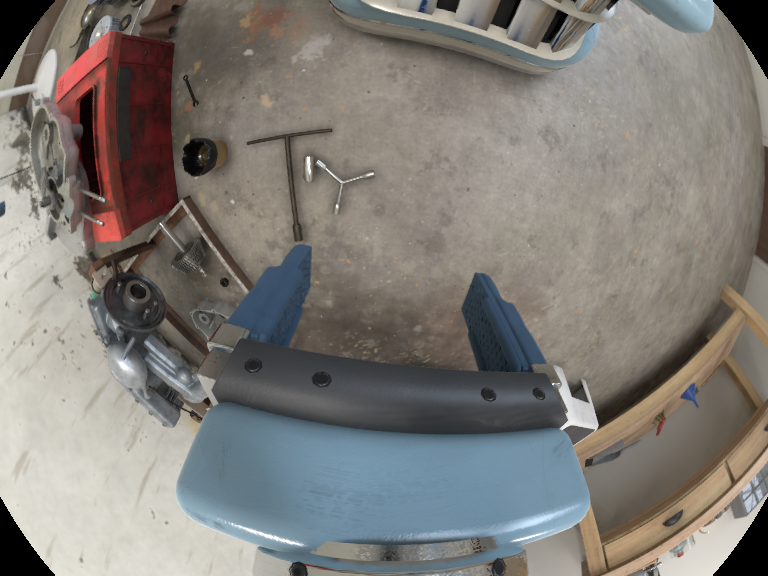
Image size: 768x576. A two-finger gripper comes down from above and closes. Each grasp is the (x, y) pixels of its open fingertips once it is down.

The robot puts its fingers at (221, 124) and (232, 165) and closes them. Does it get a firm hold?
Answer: No

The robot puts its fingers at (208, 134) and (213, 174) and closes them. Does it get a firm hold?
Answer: Yes

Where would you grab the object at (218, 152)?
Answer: [[209, 133], [213, 174]]

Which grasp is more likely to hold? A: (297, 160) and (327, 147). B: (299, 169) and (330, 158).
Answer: B

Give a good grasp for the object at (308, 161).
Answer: [[329, 184], [349, 170]]

